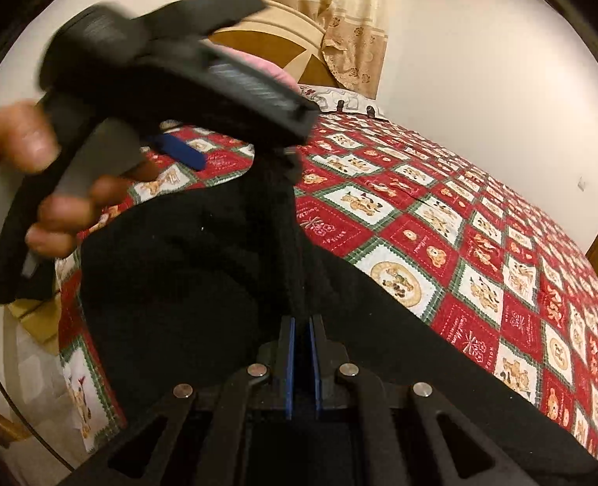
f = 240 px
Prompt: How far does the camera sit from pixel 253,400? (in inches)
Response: 2.4 inches

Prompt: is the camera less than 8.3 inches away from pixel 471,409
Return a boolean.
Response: True

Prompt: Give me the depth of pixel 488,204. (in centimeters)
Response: 49.0 centimeters

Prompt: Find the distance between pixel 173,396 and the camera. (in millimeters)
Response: 57 millimeters

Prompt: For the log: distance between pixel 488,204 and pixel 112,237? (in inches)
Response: 29.7 inches

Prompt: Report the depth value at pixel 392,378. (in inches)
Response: 4.7 inches

